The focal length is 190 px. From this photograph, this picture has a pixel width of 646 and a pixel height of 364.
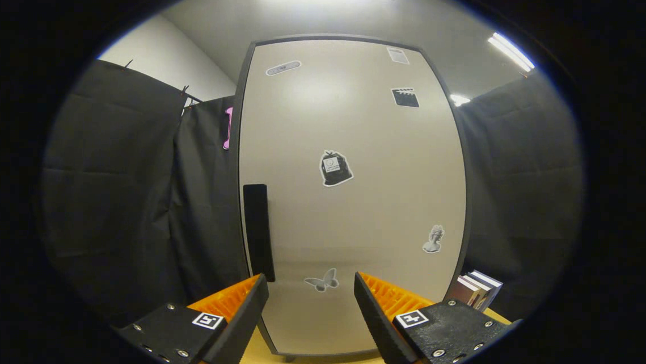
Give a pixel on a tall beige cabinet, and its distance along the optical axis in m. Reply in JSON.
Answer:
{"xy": [352, 212], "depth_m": 0.237}

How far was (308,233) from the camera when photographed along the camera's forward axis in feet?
0.775

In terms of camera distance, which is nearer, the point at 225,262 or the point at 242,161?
the point at 242,161

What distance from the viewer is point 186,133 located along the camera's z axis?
1.050m

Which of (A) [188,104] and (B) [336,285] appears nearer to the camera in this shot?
(B) [336,285]

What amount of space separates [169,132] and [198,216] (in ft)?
2.422

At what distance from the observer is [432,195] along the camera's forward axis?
237mm

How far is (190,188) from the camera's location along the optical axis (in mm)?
972

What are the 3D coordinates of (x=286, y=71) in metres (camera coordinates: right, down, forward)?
(-0.057, -0.212, 0.253)

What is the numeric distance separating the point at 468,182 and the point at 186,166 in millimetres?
1374

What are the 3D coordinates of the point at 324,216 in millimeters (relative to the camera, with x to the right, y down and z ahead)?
(2, 51, 237)

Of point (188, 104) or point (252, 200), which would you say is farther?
point (188, 104)

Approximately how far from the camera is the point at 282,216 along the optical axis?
0.238 m

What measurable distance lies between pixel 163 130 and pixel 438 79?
4.818ft

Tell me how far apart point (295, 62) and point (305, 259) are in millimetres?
360

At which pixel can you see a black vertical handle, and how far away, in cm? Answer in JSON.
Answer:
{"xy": [258, 231], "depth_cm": 21.6}

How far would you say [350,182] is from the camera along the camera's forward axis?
0.786 feet

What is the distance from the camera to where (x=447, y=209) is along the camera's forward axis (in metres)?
0.236

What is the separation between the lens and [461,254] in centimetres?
23.1
